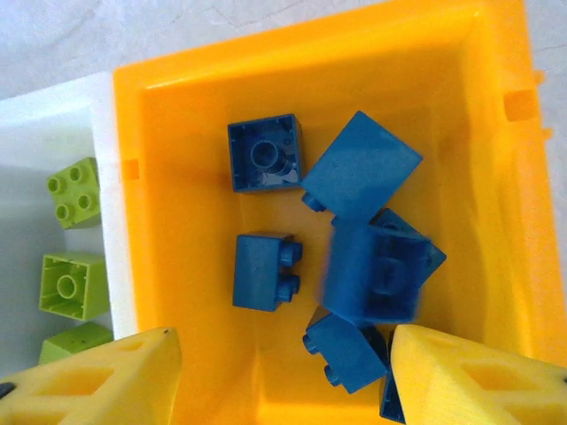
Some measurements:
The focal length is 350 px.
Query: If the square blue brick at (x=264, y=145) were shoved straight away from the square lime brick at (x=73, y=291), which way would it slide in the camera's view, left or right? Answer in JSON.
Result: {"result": "right"}
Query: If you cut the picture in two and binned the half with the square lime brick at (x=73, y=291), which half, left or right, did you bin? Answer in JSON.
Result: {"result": "left"}
